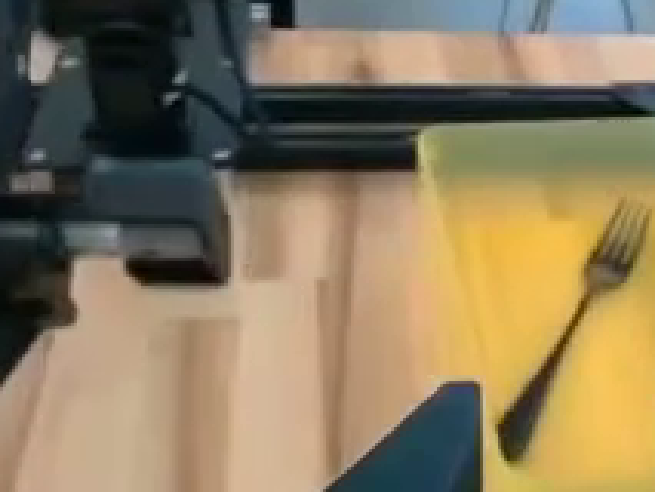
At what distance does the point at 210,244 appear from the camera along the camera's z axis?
0.29 m

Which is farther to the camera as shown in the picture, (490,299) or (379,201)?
(379,201)

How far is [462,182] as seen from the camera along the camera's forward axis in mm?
602

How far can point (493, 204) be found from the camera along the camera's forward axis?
2.001 feet

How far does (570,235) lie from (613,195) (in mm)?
44

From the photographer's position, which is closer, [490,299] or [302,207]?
[490,299]

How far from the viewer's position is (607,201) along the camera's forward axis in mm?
616

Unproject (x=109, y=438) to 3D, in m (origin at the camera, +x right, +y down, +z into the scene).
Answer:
(-0.099, 0.090, 0.491)

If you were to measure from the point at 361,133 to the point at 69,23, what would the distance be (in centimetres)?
18.6

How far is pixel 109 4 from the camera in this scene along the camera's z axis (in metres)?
0.58

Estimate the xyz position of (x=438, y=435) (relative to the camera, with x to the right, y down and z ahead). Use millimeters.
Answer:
(10, 17, 88)

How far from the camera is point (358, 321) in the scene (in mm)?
545

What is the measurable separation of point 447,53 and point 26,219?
1.752 feet

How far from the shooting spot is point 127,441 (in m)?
0.49

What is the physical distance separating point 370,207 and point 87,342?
18.4 cm

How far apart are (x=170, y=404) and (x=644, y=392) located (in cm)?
23.9

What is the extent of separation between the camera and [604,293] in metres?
0.56

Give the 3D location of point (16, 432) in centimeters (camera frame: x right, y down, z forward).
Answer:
(-14.2, 8.7, 49.6)

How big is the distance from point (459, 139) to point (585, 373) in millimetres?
160

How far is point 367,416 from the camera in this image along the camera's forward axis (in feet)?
1.63
